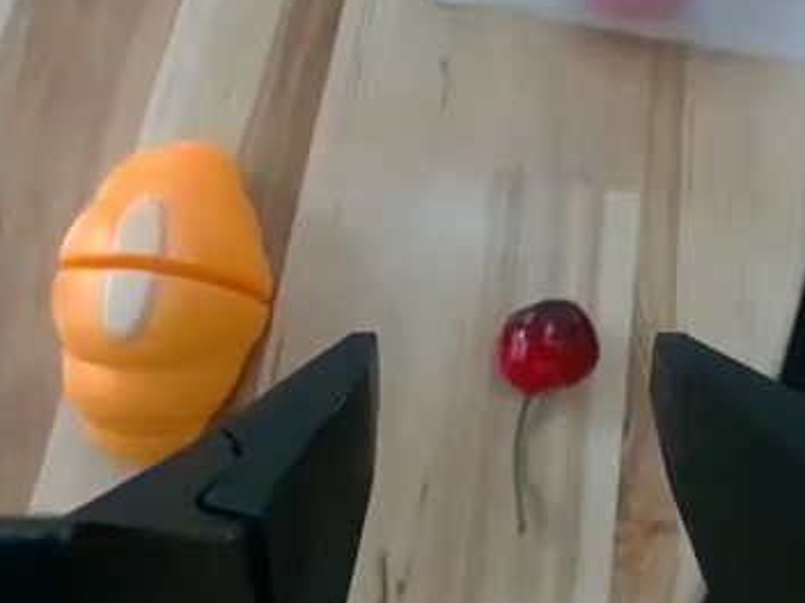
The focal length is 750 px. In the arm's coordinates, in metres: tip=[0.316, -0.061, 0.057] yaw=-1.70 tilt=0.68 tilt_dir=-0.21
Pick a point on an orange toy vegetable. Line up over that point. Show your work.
Orange toy vegetable: at (163, 283)
Going straight down, the gripper lands at: (484, 420)
Gap right in the picture ≈ -0.068 m
Gap up in the picture ≈ 0.023 m
Picture right, in the arm's axes = (cos(yaw), sin(yaw)) = (cos(-1.70), sin(-1.70)) = (-0.129, -0.992)
Picture up, in the arm's axes = (-sin(yaw), cos(yaw)) = (0.992, -0.129)
Move = gap right × picture right + gap up × picture up = -0.068 × (-0.129, -0.992) + 0.023 × (0.992, -0.129) = (0.032, 0.064) m
Goal = tip + move = (0.316, -0.061) + (0.032, 0.064) = (0.348, 0.003) m
Distance to move = √(0.032² + 0.064²) = 0.072 m
Lined up to begin with (within 0.02 m)? 0.072 ≥ 0.02, so no
